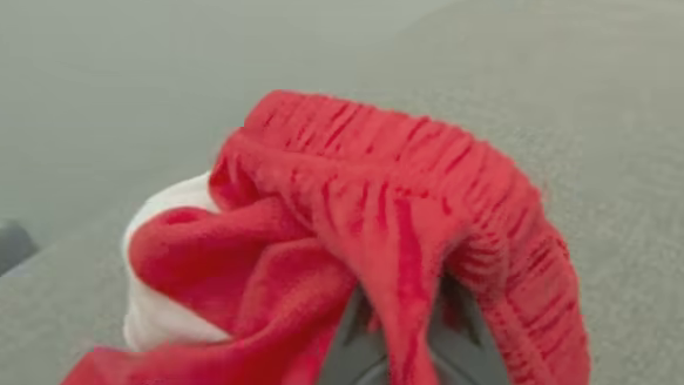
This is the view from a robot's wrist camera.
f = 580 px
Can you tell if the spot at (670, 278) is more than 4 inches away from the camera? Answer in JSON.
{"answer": true}

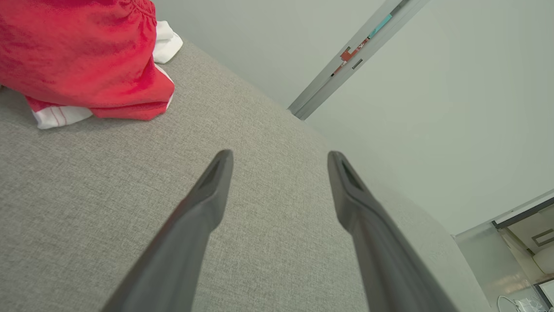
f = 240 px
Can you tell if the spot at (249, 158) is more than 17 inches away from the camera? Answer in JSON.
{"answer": false}

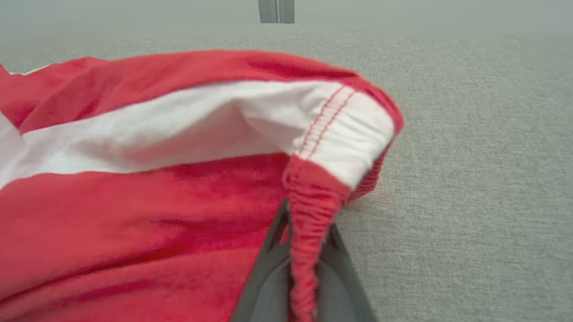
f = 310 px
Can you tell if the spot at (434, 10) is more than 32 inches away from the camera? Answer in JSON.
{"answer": false}

